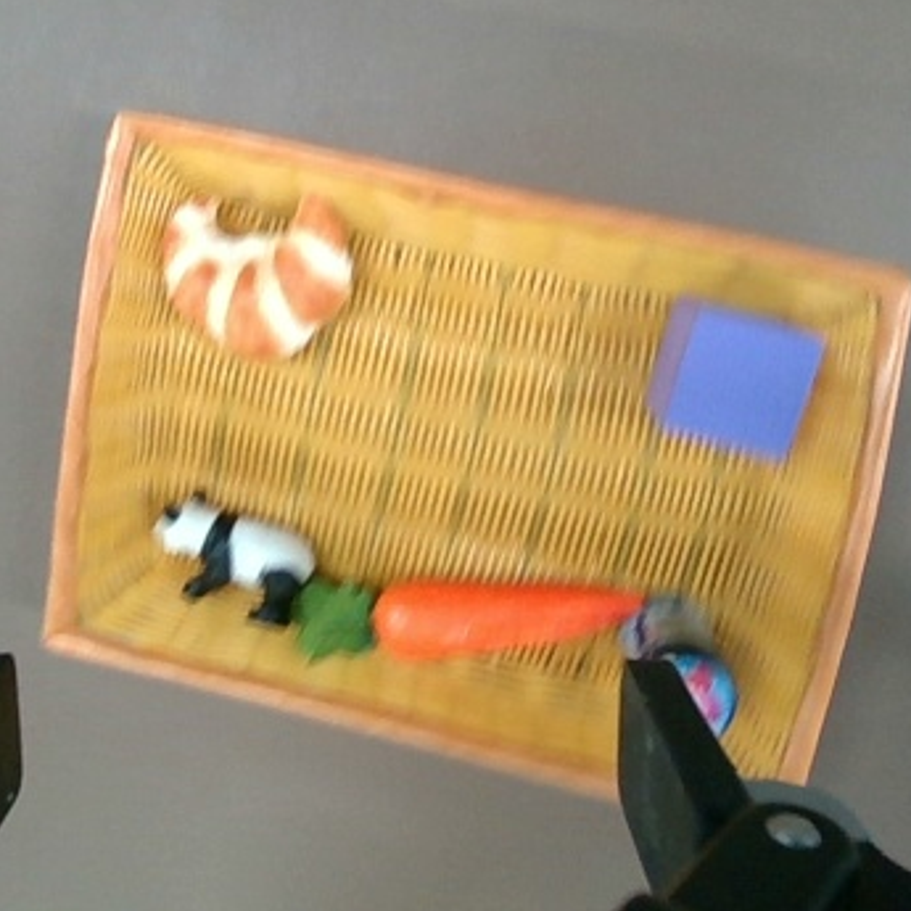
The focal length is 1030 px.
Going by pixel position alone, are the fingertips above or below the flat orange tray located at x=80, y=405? below
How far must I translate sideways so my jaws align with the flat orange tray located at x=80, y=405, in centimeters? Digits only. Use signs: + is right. -14.7
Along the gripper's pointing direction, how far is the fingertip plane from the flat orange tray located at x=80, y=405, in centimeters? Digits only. 36.5
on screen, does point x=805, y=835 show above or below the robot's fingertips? below
